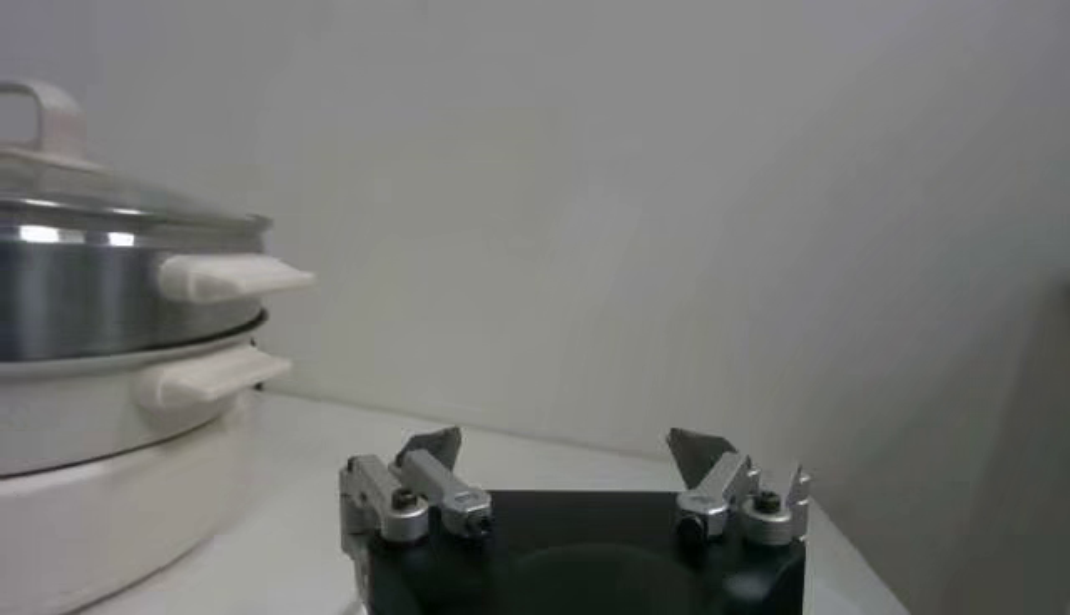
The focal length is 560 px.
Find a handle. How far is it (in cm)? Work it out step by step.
Location: (176, 385)
Edges: (136, 394), (288, 360)
Size in pixels = sqrt((288 - 136)^2 + (394 - 360)^2) = 156 px
Physical size ≈ 8.7 cm
Depth = focal length * physical size / size in pixels = 560 * 8.7 / 156 = 31.2 cm
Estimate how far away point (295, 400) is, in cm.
65.2
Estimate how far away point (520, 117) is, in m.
0.601
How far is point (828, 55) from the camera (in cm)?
54.3
